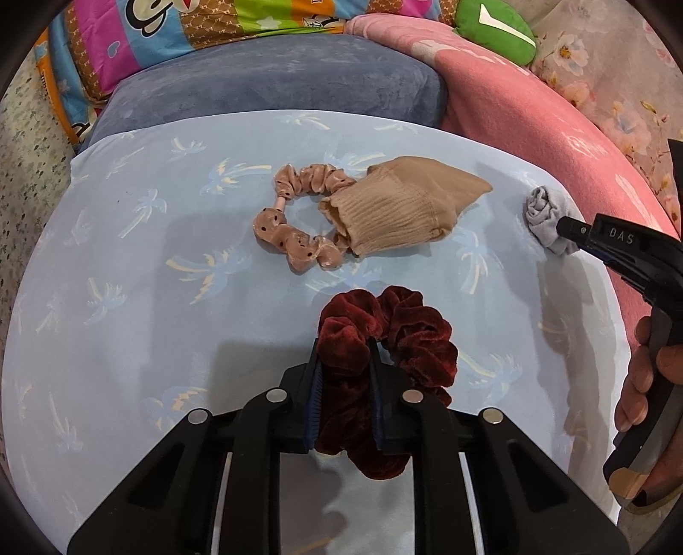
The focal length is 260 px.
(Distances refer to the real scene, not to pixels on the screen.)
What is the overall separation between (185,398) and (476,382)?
156 mm

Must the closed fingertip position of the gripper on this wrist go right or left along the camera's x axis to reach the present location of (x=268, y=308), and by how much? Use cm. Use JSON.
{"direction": "left", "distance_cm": 4.1}

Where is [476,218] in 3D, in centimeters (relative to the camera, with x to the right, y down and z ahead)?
(10.1, -4.8, 18.4)

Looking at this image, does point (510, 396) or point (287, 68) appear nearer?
point (510, 396)

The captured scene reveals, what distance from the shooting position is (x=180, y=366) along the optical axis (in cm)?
11.2

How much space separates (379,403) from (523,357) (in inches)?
4.74

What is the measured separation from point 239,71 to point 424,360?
473 millimetres

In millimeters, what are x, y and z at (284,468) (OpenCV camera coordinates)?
(-29, 88, 97)

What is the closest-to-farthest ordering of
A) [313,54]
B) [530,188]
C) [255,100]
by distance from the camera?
[530,188] → [255,100] → [313,54]

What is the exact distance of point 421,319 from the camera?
0.389ft

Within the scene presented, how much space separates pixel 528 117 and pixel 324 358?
47.7 centimetres

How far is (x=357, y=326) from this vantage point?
113 millimetres

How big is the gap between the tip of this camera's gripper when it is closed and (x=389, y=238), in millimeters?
63

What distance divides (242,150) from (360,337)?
0.186m

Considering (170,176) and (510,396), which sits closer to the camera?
(510,396)

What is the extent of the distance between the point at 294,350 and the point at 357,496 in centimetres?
8.1

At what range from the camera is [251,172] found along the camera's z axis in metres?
0.181

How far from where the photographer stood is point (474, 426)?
6.7 centimetres

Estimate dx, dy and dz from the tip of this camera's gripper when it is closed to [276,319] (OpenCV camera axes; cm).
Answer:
(-3.6, -1.4, 0.1)

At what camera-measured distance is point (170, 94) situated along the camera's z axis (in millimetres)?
252

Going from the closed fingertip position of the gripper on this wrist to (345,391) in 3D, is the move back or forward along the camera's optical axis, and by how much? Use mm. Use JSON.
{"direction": "back", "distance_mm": 30}

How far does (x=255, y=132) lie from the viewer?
0.683ft

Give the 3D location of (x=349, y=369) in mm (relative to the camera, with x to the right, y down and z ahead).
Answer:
(1, 36, 101)

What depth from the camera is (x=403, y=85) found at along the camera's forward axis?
40.9 cm

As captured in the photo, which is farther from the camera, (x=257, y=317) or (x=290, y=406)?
(x=257, y=317)

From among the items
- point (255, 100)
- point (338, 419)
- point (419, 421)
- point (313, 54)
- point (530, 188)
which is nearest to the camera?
point (419, 421)

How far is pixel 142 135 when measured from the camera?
208mm
